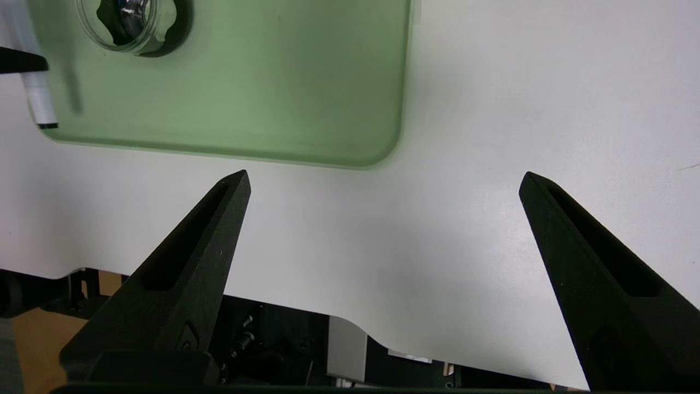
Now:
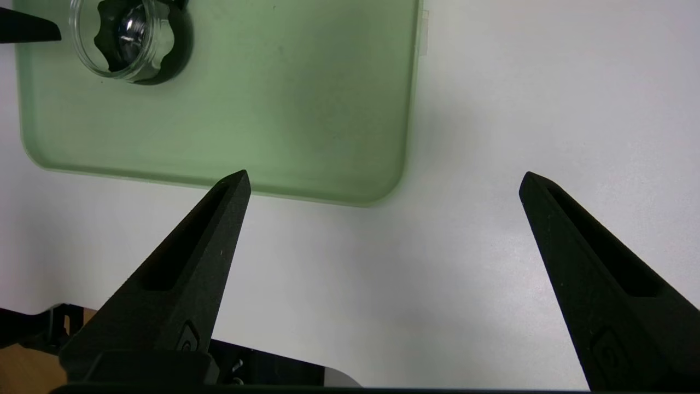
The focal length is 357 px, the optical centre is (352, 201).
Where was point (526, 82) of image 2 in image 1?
[514, 49]
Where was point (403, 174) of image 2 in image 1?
[399, 138]
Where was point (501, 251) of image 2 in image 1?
[489, 207]
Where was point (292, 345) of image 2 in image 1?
[300, 298]
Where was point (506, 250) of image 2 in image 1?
[493, 206]
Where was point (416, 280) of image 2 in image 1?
[412, 236]
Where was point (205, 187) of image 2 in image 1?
[213, 155]
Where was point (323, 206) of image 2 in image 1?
[324, 170]
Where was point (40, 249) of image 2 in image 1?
[57, 218]
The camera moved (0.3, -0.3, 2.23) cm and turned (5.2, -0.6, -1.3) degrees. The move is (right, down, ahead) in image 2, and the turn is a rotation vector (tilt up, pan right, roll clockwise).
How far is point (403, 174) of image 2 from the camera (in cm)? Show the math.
Match in image 1: (399, 138)
Lens distortion: small
Corrected for the turn = (399, 138) rotated by (-5.2, 0.6, 1.3) degrees = (403, 172)
Disparity in y = 172 - 174 = -2 px, too small to triangulate
Estimated depth: about 26.6 cm
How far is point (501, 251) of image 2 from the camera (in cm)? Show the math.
Match in image 1: (489, 207)
Lens distortion: small
Corrected for the turn = (489, 207) rotated by (-5.2, 0.6, 1.3) degrees = (494, 243)
Disparity in y = 243 - 251 = -8 px, too small to triangulate
Estimated depth: about 25.4 cm
